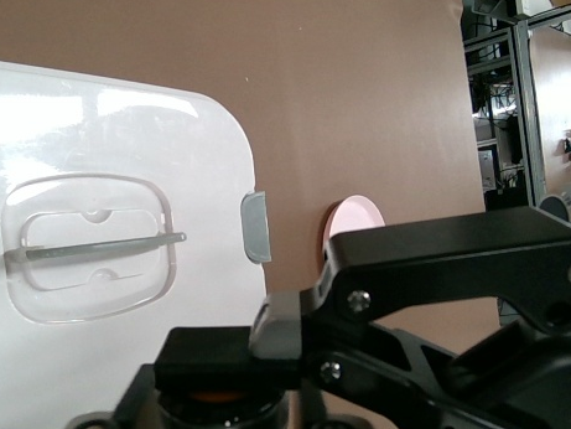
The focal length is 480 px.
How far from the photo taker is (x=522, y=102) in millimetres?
1838

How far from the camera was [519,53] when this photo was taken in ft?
5.92

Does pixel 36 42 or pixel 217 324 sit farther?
pixel 36 42

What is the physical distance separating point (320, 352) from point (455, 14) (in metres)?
1.36

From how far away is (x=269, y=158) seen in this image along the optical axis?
692 mm

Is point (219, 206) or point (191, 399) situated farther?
point (219, 206)

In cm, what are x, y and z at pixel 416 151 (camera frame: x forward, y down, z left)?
(104.2, -13.3, -27.8)

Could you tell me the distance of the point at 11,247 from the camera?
11.03 inches

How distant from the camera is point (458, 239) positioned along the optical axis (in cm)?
11.5

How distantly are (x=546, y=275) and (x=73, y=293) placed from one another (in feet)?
0.93

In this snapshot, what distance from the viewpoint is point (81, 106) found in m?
0.32

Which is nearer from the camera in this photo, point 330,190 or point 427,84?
point 330,190

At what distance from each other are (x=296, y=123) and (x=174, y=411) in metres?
0.66

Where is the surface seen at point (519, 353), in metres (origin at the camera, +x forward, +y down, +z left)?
(0.116, 0.033, -0.056)

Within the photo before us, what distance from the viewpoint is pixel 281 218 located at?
70.0 centimetres

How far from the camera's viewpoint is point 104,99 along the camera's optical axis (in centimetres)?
33.7

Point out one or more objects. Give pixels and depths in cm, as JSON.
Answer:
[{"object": "box lid", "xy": [45, 146], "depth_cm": 30.1}, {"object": "orange switch", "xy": [219, 397], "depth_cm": 11.4}]

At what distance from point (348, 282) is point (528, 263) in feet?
0.13
